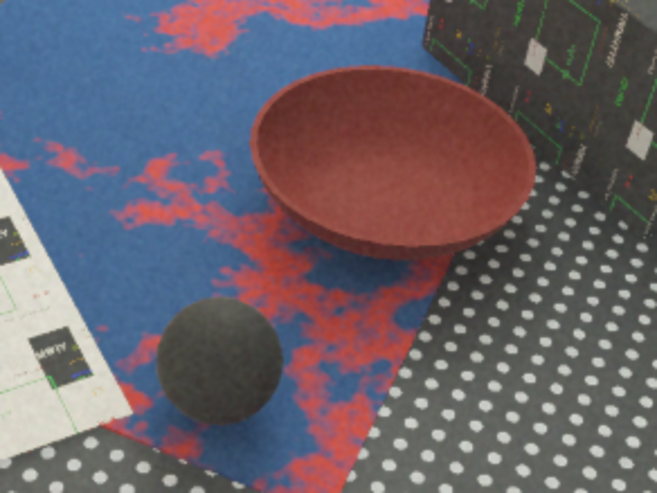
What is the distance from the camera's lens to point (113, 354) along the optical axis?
453 millimetres

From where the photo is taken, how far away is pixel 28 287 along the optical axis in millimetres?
474

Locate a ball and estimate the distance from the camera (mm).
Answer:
(219,361), 402 mm

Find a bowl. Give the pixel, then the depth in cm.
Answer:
(392, 160), 55.2 cm

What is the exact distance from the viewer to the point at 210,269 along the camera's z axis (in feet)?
1.616

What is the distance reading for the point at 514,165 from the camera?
0.527 metres

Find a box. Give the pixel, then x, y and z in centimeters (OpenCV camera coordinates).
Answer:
[610, 43], at (12.2, -8.8, 51.1)

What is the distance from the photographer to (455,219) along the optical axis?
0.525 metres

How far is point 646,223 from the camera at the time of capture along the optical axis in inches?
20.78

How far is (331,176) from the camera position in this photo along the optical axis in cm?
53.9
